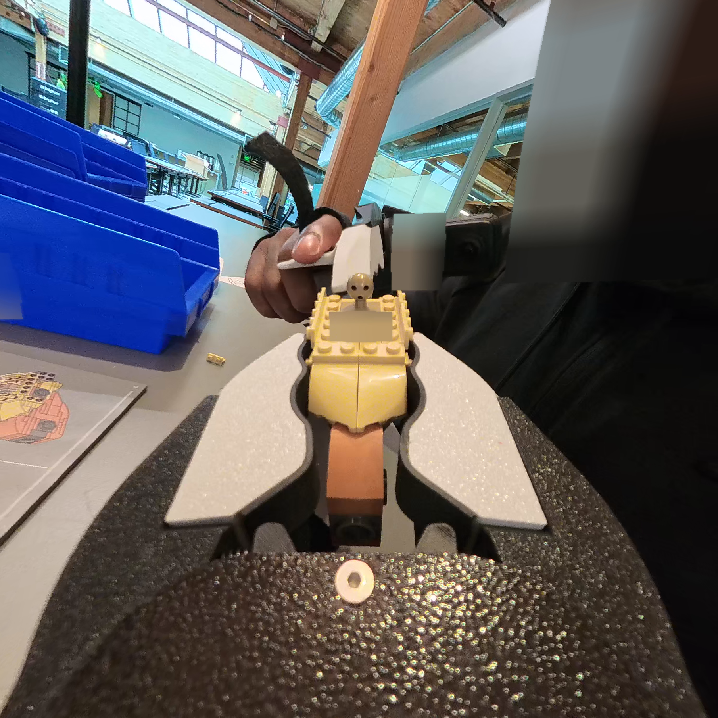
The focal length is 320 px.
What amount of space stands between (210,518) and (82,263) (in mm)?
284

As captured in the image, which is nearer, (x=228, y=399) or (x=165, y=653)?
(x=165, y=653)

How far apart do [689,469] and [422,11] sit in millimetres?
1996

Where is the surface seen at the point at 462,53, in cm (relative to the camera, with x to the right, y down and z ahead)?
(101.8, -302.2, 321.3)

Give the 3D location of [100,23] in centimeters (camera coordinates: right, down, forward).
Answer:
(-383.1, -495.1, 480.3)

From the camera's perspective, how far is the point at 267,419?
8.3 centimetres

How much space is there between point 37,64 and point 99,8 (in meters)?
1.226

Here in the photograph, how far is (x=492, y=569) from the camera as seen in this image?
50 mm

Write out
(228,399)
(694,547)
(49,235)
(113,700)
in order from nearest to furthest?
(113,700), (228,399), (694,547), (49,235)

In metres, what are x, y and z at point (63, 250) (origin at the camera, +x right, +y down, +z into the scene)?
(-0.222, -0.081, 0.241)

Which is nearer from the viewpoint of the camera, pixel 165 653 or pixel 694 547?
pixel 165 653

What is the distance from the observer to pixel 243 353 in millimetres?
369

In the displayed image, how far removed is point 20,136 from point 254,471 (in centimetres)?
69.9

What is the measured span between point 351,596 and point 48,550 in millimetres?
167

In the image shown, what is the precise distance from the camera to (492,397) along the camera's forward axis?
9.1cm

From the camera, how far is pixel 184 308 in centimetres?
28.1

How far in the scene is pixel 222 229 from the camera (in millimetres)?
1498

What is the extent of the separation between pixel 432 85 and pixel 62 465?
15.813 ft

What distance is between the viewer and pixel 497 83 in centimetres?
265.6

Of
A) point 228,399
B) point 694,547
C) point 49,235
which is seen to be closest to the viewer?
point 228,399

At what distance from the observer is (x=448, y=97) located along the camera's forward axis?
333.2 centimetres

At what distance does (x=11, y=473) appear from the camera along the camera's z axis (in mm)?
156

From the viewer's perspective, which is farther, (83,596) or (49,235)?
(49,235)
